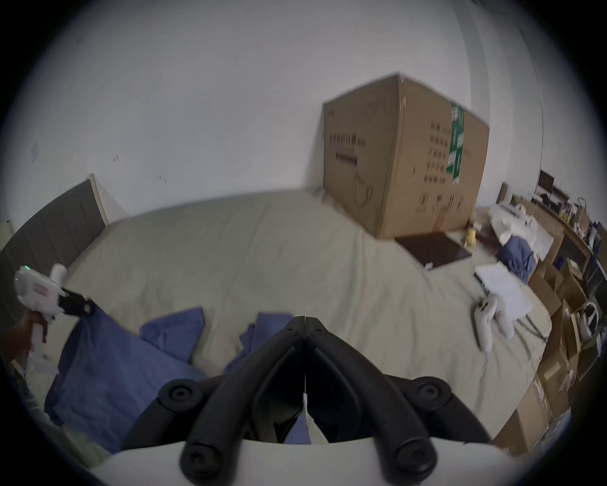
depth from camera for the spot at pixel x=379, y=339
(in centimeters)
I'd say 26.0 cm.
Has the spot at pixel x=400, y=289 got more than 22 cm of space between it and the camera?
yes
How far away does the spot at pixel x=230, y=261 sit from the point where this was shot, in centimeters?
About 43.8 cm from the camera.
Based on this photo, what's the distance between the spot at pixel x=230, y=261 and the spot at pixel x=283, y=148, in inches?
Around 27.8 in, point to point.
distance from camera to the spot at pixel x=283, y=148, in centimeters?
About 87.3 cm.
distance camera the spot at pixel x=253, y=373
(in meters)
Maybe 0.056 m.
